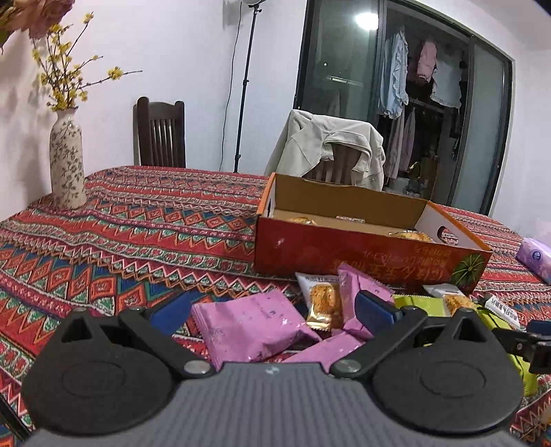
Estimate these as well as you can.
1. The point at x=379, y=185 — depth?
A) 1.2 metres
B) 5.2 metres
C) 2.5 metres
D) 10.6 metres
A)
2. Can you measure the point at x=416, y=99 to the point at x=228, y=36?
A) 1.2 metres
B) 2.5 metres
B)
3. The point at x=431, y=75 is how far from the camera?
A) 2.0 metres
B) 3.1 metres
A)
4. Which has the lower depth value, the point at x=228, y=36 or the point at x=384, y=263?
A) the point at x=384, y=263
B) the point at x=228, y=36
A)
